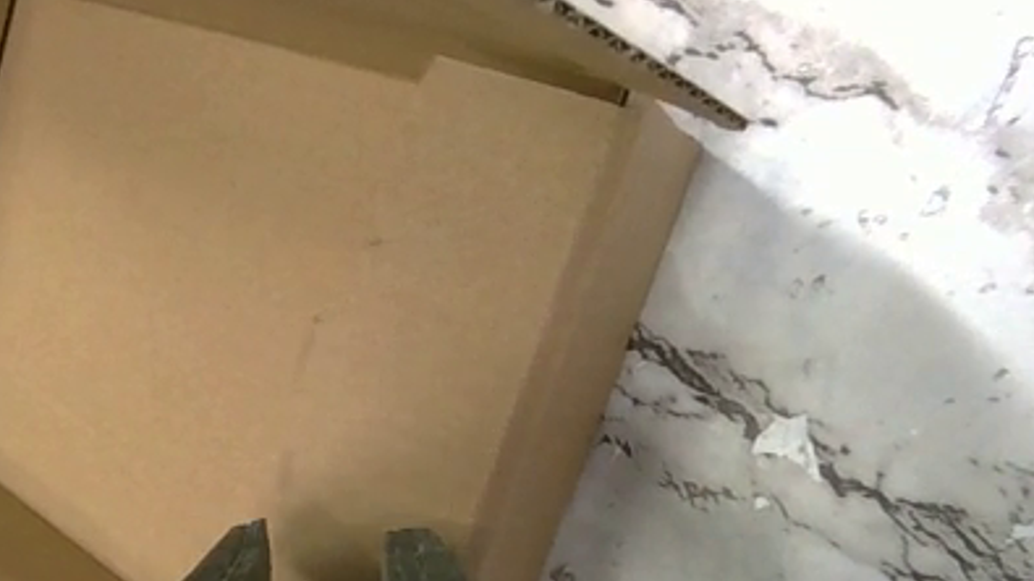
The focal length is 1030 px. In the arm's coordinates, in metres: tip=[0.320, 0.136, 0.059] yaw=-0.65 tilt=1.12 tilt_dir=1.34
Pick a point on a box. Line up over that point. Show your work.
Box: at (260, 210)
Where the gripper would land: (370, 542)
Error right in the picture ≈ -0.061 m
Error up in the picture ≈ 0.072 m
Picture right, in the arm's axes = (cos(yaw), sin(yaw)) = (cos(-0.65), sin(-0.65)) = (0.796, -0.605)
Picture up, in the arm's axes = (-sin(yaw), cos(yaw)) = (0.605, 0.796)
Move = error right · picture right + error up · picture up = -0.061 · (0.796, -0.605) + 0.072 · (0.605, 0.796) = (-0.005, 0.094) m
Target = tip + move = (0.320, 0.136) + (-0.005, 0.094) = (0.315, 0.230) m
Distance to move = √((-0.005)² + 0.094²) = 0.094 m
Lined up before the move (within 0.02 m)? 0.094 ≥ 0.02, so no
